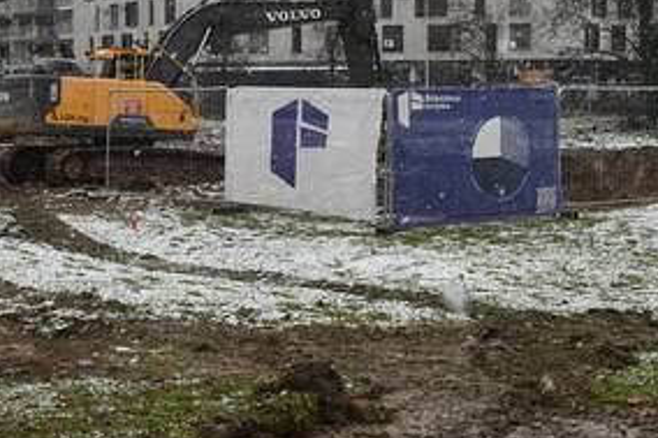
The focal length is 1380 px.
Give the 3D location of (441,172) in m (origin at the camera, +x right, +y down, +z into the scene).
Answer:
(1.53, -0.64, 19.22)

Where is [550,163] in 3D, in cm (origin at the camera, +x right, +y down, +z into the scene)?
(322, -82, 2058)

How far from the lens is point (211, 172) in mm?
27216

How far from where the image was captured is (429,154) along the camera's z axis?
62.7ft

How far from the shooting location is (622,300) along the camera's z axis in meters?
14.2

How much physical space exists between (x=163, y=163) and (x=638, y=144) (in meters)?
12.1

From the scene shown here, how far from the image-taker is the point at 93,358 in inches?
420

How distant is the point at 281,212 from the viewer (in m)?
20.9

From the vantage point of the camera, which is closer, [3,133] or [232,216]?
[232,216]

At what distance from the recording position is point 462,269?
16.0m

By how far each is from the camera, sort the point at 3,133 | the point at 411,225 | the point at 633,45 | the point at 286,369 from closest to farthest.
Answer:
the point at 286,369, the point at 411,225, the point at 3,133, the point at 633,45

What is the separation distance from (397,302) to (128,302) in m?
2.69

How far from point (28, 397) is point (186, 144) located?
1841 cm

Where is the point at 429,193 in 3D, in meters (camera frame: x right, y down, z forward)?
(1.37, -0.35, 19.10)

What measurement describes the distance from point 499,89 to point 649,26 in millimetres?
36529

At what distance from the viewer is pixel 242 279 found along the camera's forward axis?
1548 centimetres

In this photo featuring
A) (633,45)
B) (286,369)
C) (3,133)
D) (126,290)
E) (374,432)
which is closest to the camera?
(374,432)

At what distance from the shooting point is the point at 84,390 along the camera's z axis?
932 centimetres

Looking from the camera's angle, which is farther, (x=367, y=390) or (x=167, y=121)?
(x=167, y=121)

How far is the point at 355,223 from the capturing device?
64.9 ft

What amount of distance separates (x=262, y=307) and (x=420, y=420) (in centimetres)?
454

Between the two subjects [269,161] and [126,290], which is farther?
[269,161]

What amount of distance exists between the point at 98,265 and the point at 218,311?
364 cm
